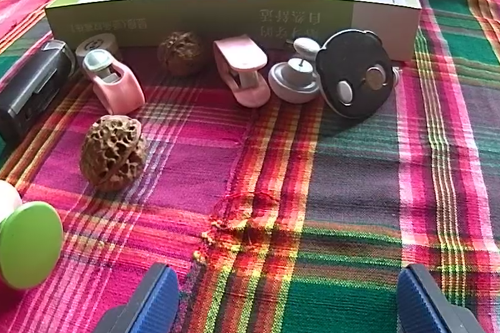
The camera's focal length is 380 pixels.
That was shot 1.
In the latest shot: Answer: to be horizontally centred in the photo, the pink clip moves right.
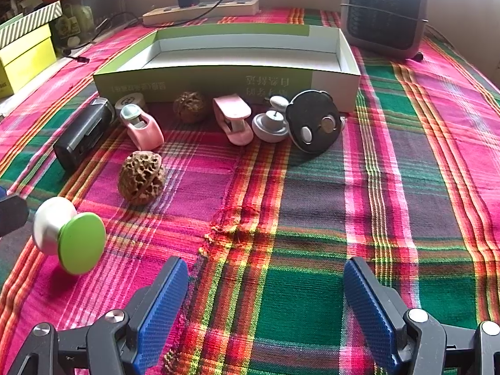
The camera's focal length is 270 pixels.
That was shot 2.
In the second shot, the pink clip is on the left.
